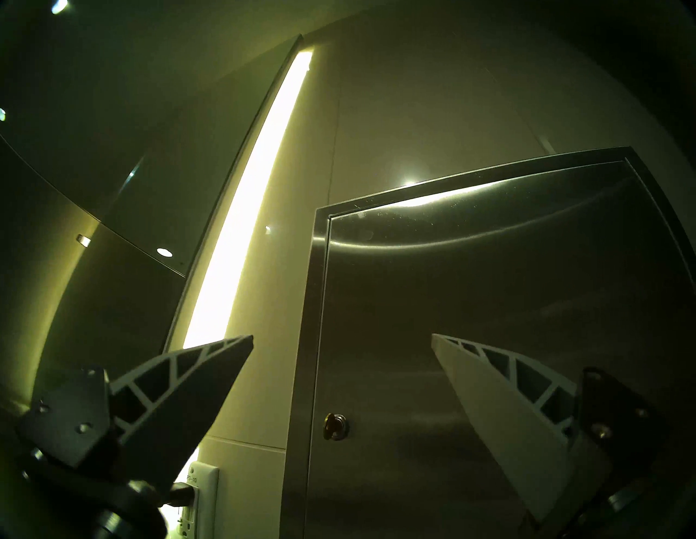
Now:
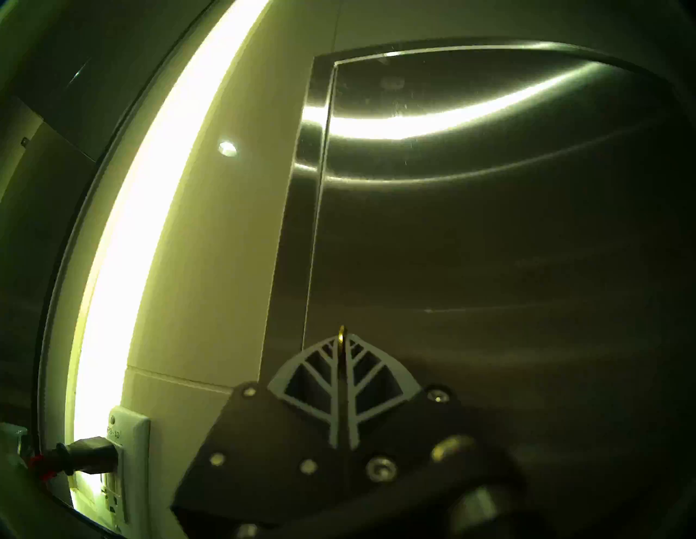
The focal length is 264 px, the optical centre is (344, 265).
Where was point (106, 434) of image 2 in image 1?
[186, 480]
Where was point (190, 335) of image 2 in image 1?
[245, 413]
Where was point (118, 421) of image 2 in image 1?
[196, 470]
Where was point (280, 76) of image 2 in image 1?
[294, 223]
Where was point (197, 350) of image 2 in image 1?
[250, 423]
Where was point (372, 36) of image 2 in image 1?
[355, 185]
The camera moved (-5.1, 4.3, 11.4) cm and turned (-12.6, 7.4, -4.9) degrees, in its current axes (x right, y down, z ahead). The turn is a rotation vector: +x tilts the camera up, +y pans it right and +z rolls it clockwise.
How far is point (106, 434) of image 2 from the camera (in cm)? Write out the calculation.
In image 1: (186, 480)
Lens distortion: too large to triangulate
Depth by eye ≈ 15.9 cm
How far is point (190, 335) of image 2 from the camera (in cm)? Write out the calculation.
In image 1: (245, 413)
Lens distortion: too large to triangulate
Depth by eye ≈ 18.0 cm
